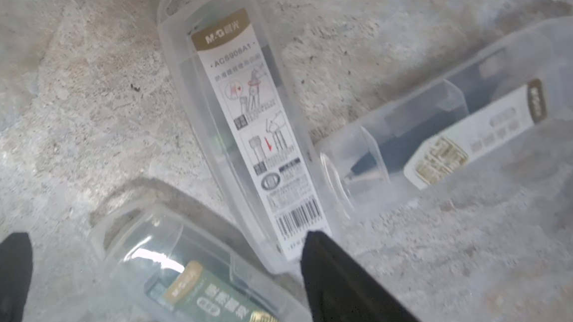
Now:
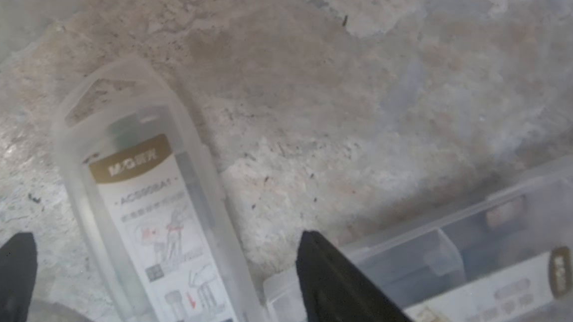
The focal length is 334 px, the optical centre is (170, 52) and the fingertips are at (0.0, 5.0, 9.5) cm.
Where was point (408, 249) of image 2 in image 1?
[424, 100]
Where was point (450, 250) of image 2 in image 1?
[454, 92]
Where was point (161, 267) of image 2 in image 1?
[245, 117]
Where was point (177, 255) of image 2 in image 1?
[257, 106]
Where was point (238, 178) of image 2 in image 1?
[290, 59]
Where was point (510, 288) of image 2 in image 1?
[501, 116]
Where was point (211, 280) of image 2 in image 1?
[282, 125]
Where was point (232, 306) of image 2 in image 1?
[298, 147]
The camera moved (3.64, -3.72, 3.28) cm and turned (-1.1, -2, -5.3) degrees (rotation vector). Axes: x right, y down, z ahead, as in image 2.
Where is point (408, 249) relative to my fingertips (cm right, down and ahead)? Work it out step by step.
Same point in image 1: (424, 100)
Lens distortion: small
Corrected for the turn = (424, 100) rotated by (1.1, 2, 5.3) degrees = (437, 119)
Disparity in y = 119 - 249 = -130 px
Pixels from centre = 119 - 52 = 67 px
Depth = (focal length × move down - pixels from centre × move ahead) / disparity = (334 × (-3.72) - 67 × 3.28) / (-130) = (-1242.48 - 219.76) / (-130) = -1462.24 / (-130) = 11.2 cm
Right of the camera ≈ 8.1 cm
Down from the camera ≈ 6.2 cm
Offset = (right, down, depth) - fingertips = (8.1, 6.2, 11.2) - (0.0, 5.0, 9.5) = (8.1, 1.2, 1.7) cm
Between the fingers? no
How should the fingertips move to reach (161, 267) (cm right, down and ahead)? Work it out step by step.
Same point in image 1: (245, 117)
Lens distortion: small
Corrected for the turn = (245, 117) rotated by (1.1, 2, 5.3) degrees = (251, 118)
Disparity in y = 118 - 267 = -149 px
Pixels from centre = 118 - 52 = 66 px
Depth = (focal length × move down - pixels from centre × move ahead) / disparity = (334 × (-3.72) - 66 × 3.28) / (-149) = (-1242.48 - 216.48) / (-149) = -1458.96 / (-149) = 9.8 cm
Right of the camera ≈ -0.2 cm
Down from the camera ≈ 5.9 cm
Offset = (right, down, depth) - fingertips = (-0.2, 5.9, 9.8) - (0.0, 5.0, 9.5) = (-0.2, 0.9, 0.3) cm
Between the fingers? yes
